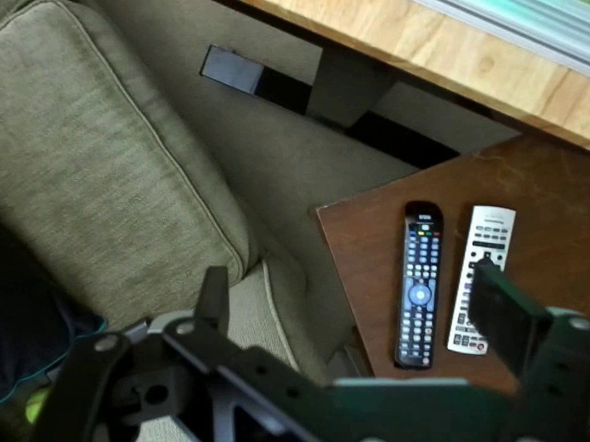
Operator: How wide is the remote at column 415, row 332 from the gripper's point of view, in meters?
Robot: 0.043 meters
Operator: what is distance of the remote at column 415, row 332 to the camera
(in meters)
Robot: 0.573 meters
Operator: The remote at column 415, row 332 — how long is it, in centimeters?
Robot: 21.9 centimeters
